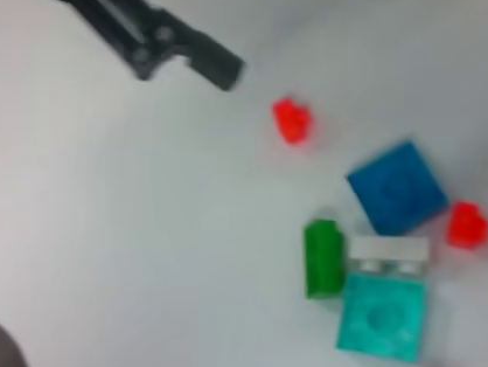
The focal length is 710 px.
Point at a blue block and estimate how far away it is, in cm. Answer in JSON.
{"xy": [398, 187], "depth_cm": 29.6}
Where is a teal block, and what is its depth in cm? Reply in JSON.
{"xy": [381, 314], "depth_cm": 28.3}
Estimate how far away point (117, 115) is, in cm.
35.9
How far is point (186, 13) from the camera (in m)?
0.36
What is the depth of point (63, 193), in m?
0.35
